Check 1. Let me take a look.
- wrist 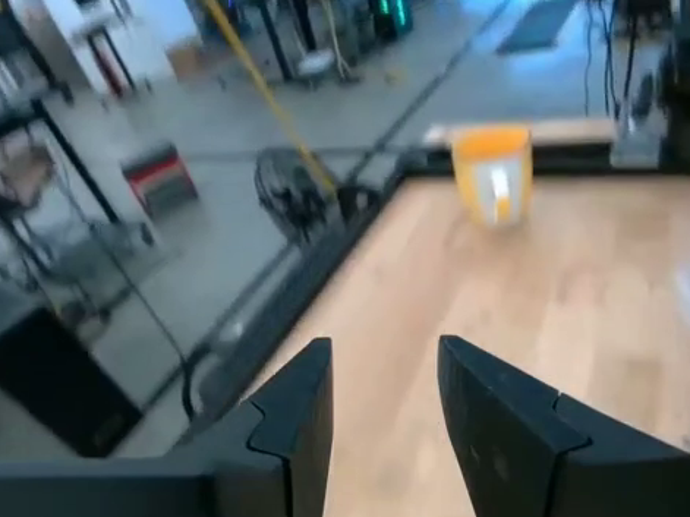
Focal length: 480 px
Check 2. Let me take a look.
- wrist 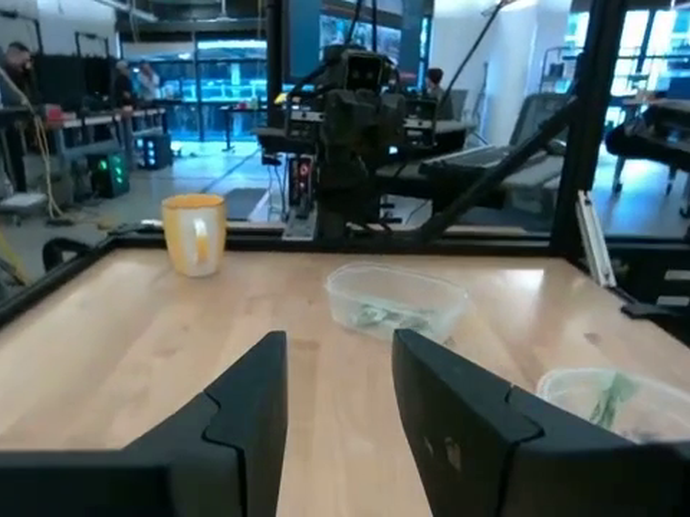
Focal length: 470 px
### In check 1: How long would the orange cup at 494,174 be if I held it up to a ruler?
about 4.6 inches

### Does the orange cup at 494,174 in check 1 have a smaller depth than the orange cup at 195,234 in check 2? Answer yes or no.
yes

